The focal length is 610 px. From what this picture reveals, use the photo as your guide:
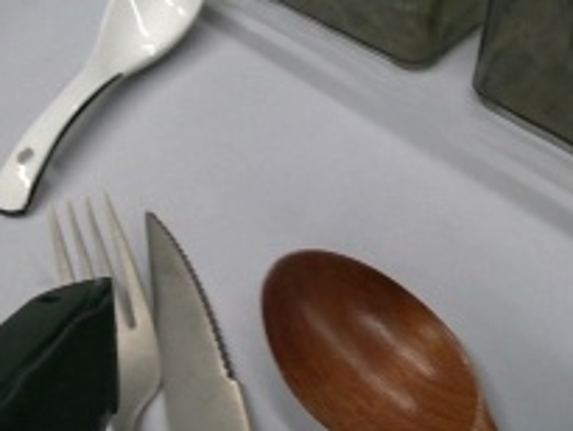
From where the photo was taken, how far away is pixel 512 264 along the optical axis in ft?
0.58

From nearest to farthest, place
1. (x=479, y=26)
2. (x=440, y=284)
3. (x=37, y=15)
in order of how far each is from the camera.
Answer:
(x=440, y=284) → (x=479, y=26) → (x=37, y=15)

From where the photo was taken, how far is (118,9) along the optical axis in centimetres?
26.0

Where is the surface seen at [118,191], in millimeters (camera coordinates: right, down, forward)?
(-58, -8, 214)

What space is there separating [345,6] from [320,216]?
0.10 metres

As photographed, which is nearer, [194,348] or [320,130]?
[194,348]

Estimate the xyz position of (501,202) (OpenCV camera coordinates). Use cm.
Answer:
(6.9, -0.4, 19.3)

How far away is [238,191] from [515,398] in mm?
108

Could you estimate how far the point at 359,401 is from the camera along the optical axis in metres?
0.14

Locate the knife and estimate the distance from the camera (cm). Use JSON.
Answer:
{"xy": [197, 390], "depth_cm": 16.0}

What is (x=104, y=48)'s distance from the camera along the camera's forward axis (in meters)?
0.25

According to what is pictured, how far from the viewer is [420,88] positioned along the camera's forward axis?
0.23 metres

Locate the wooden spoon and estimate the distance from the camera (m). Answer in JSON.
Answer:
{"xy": [370, 354], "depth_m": 0.151}

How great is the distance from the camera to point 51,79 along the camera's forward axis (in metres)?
0.26

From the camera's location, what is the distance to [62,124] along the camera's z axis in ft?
0.72

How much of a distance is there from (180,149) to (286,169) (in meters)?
0.04

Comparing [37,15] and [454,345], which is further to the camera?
[37,15]

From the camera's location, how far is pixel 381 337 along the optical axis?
0.15 m

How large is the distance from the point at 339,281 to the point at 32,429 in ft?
0.34
